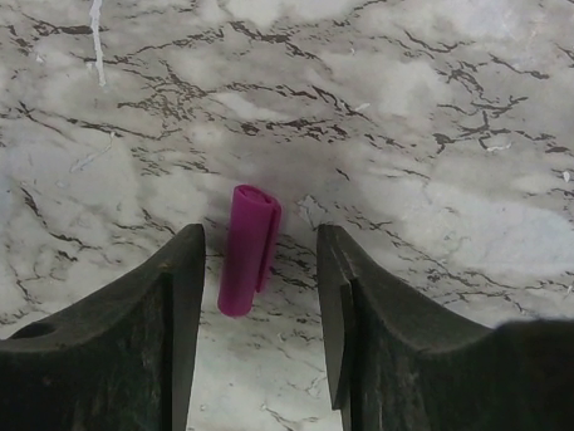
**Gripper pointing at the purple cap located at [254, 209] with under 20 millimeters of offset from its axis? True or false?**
true

